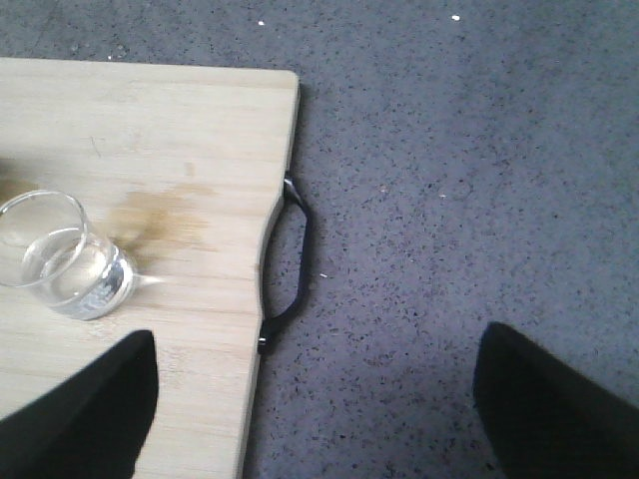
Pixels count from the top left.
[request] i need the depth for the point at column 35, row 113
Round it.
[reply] Close to 33 cm.
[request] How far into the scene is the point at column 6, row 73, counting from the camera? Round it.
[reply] Depth: 35 cm.
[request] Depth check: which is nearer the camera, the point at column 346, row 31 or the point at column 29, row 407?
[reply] The point at column 29, row 407 is nearer the lens.
